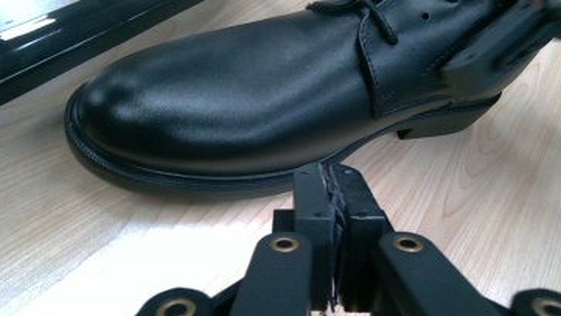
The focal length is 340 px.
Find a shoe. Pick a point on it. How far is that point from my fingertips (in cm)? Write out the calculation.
Where the fingertips would meet: pixel (320, 192), depth ≈ 11.2 cm
Shoe: pixel (243, 101), depth ≈ 15.0 cm
Ahead = object depth − fingertip depth = 15.0 − 11.2 = 3.8 cm
Right of the fingertips ≈ -3.1 cm
Down from the fingertips ≈ -4.0 cm
Total distance = √(ahead² + right² + down²) = √(3.8² + (-3.1)² + (-4.0)²) = 6.3 cm
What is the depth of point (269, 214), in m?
0.19
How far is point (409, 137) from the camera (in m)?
0.24
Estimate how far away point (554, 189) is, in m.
0.27
